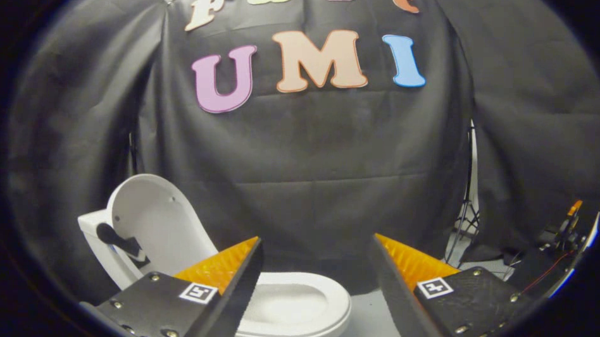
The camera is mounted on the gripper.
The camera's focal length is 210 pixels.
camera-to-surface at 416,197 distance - 75 centimeters.
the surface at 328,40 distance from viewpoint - 70 centimeters.
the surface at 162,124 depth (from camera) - 79 centimeters.
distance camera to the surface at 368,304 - 69 centimeters.
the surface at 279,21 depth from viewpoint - 70 centimeters.
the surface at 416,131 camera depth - 72 centimeters.
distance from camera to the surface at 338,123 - 76 centimeters.
